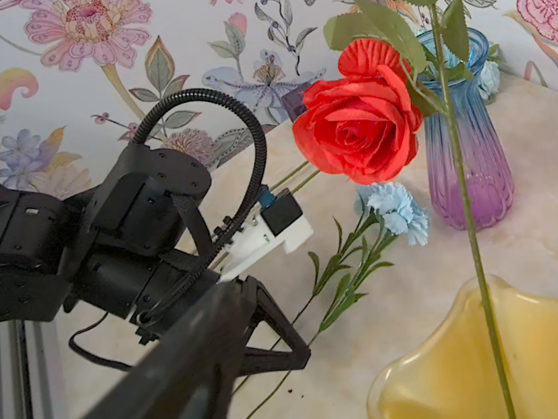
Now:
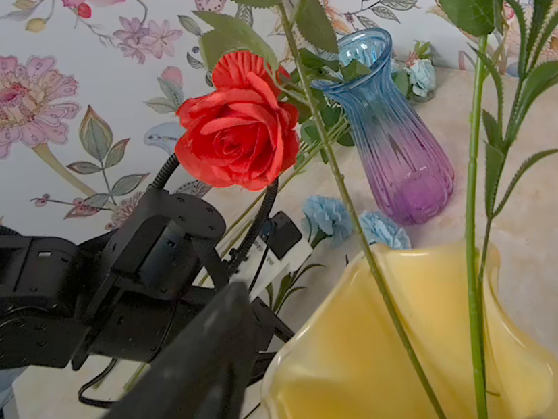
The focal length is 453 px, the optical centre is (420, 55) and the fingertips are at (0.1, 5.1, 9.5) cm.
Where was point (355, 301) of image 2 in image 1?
[464, 332]
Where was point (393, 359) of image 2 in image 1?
[486, 397]
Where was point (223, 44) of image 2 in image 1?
[357, 28]
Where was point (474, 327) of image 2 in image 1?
out of view
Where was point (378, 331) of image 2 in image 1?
[477, 366]
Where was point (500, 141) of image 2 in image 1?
out of view
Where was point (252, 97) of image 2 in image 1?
[387, 95]
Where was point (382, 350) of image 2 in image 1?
[478, 386]
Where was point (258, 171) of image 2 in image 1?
[373, 168]
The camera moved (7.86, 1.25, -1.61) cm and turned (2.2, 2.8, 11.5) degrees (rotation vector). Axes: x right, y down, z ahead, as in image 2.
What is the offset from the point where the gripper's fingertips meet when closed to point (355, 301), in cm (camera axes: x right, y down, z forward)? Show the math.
Match in image 1: (464, 332)
Lens distortion: small
Corrected for the turn = (464, 332) rotated by (-2.2, -2.8, -11.5) degrees = (500, 342)
Parallax in x = 500 - 355 = 145 px
Pixels from centre = 500 - 420 = 80 px
Depth = (focal length * move right - pixels from centre * move ahead) / parallax = (453 * 7.86 - 80 * (-1.61)) / 145 = (3560.58 - (-128.8)) / 145 = 3689.38 / 145 = 25.4 cm
Right of the camera ~ -3.7 cm
Down from the camera ~ 12.9 cm
From the fingertips = (right, down, depth) - fingertips = (-3.7, 12.9, 25.4) - (0.1, 5.1, 9.5) = (-3.8, 7.8, 15.9) cm
Is that point where the fingertips would close? no
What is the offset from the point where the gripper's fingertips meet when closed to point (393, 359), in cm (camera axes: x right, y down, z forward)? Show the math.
Match in image 1: (486, 397)
Lens distortion: small
Corrected for the turn = (486, 397) rotated by (-2.2, -2.8, -11.5) degrees = (535, 403)
Parallax in x = 535 - 393 = 142 px
Pixels from centre = 535 - 420 = 115 px
Depth = (focal length * move right - pixels from centre * move ahead) / parallax = (453 * 7.86 - 115 * (-1.61)) / 142 = (3560.58 - (-185.15)) / 142 = 3745.73 / 142 = 26.4 cm
Right of the camera ~ -1.6 cm
Down from the camera ~ 16.6 cm
From the fingertips = (right, down, depth) - fingertips = (-1.6, 16.6, 26.4) - (0.1, 5.1, 9.5) = (-1.7, 11.5, 16.9) cm
Is that point where the fingertips would close? no
